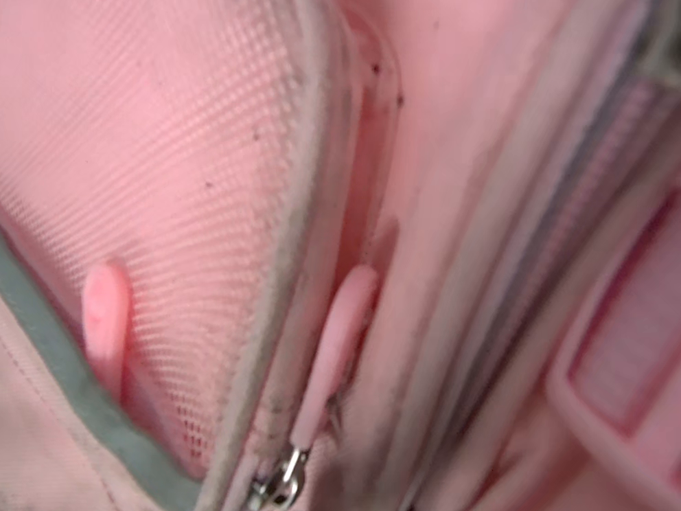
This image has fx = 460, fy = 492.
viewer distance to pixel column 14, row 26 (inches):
5.0
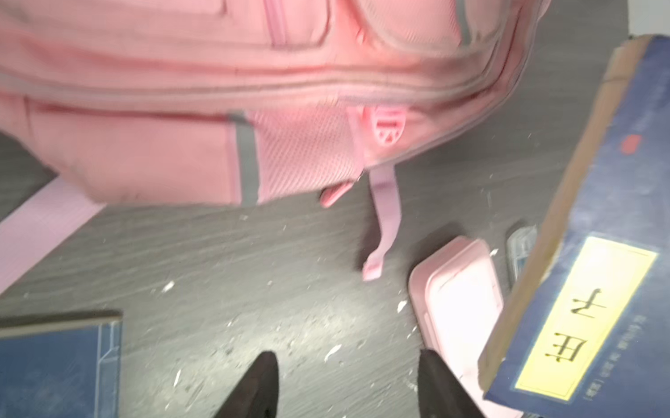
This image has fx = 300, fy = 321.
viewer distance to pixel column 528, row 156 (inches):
14.3
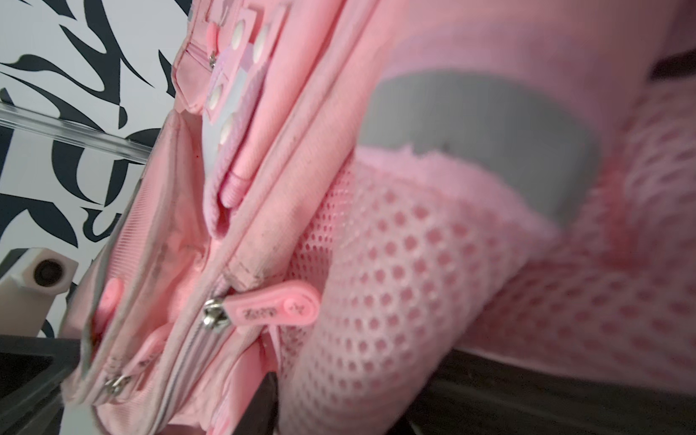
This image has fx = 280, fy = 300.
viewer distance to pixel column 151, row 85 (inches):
18.4
